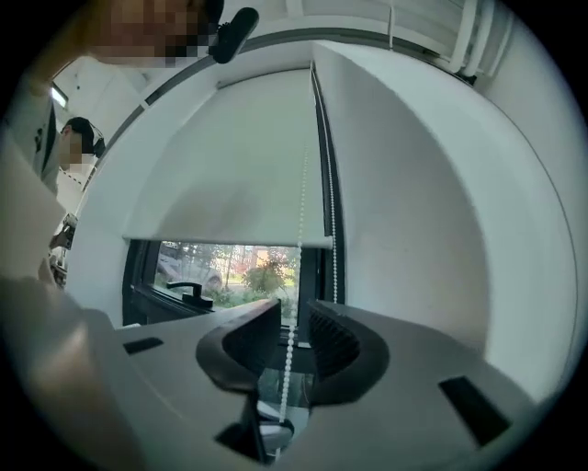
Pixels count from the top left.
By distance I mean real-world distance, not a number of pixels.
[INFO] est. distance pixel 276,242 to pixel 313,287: 0.12 m.
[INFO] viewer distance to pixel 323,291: 0.26 m.
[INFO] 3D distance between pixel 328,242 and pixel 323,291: 0.10 m.
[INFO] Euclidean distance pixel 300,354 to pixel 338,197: 0.34 m.
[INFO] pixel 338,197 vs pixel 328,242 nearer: Pixel 328,242.
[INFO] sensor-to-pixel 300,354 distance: 0.24 m.
